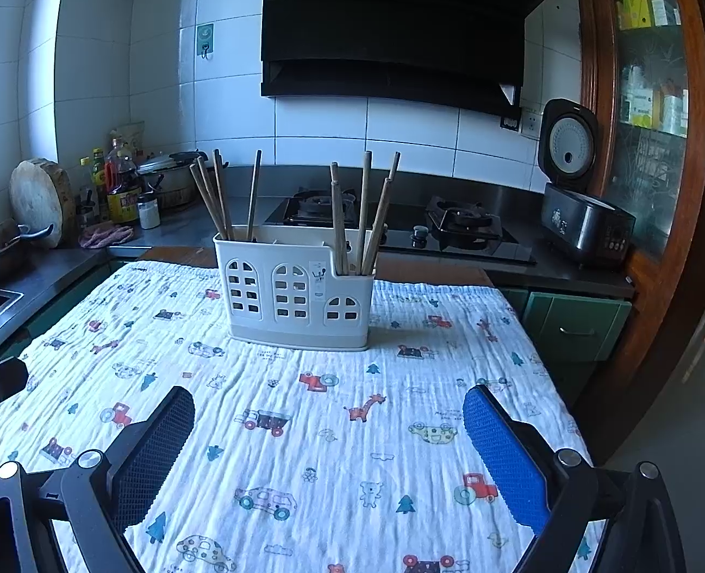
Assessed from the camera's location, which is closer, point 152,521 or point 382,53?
point 152,521

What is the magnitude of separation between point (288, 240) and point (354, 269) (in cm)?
10.0

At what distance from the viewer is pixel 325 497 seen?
0.247 m

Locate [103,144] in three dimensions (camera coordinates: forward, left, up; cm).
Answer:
(93.3, 93.6, 55.9)

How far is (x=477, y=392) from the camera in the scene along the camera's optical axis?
0.102 m

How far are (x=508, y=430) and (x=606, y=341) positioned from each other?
1037 mm

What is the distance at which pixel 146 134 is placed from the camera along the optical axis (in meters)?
1.103

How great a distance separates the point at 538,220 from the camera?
118.4 cm

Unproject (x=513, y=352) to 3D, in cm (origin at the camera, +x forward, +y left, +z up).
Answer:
(44.9, -23.9, -9.4)

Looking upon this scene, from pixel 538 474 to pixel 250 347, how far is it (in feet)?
1.336

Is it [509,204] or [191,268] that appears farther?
[509,204]

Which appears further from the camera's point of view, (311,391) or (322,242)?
(322,242)

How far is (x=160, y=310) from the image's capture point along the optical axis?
48.8 cm

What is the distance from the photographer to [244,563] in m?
0.181

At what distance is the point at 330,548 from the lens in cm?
20.3

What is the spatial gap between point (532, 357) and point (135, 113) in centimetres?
156.7

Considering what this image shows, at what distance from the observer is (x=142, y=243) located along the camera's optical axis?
777 mm

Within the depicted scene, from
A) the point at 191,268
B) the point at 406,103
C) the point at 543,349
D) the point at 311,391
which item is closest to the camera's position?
the point at 311,391

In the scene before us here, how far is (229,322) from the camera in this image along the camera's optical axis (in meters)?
0.430

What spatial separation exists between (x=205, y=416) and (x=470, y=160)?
1.186 metres

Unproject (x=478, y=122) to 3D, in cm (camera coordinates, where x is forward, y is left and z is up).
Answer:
(106.2, -46.9, 60.0)

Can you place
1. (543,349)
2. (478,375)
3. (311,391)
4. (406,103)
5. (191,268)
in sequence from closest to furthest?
(311,391) → (478,375) → (191,268) → (543,349) → (406,103)

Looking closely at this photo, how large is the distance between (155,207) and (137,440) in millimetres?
1015
